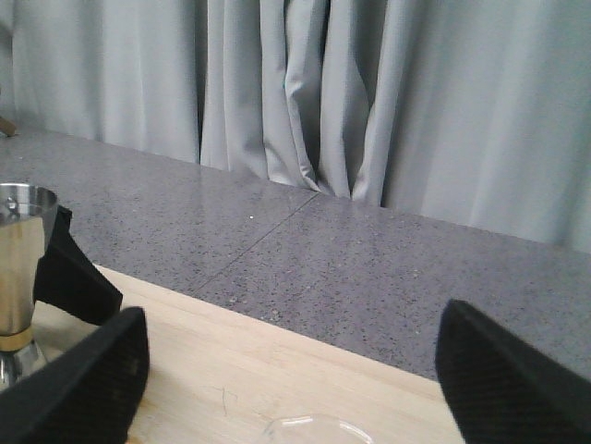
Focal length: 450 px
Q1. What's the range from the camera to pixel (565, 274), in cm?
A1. Pixel (565, 274) sits about 46.6 centimetres away.

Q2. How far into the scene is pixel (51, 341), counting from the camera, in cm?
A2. Around 27.7 centimetres.

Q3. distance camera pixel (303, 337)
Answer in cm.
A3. The camera is 30.1 centimetres from pixel (303, 337).

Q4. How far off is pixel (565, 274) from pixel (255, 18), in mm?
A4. My estimate is 474 millimetres.

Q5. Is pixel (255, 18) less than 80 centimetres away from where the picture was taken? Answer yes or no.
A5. Yes

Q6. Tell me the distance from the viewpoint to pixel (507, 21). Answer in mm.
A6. Around 498 millimetres.

